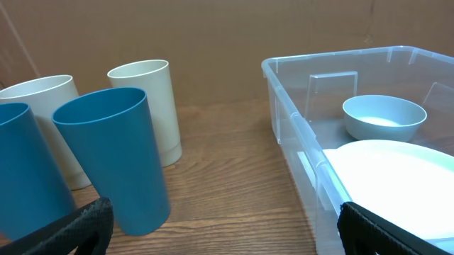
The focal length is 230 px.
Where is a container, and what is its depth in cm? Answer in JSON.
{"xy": [404, 71], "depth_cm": 42.1}
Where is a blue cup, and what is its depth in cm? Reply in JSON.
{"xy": [101, 120], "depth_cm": 19.9}
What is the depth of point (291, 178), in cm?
34.5
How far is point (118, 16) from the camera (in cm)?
50.1
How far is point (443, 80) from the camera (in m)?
0.35
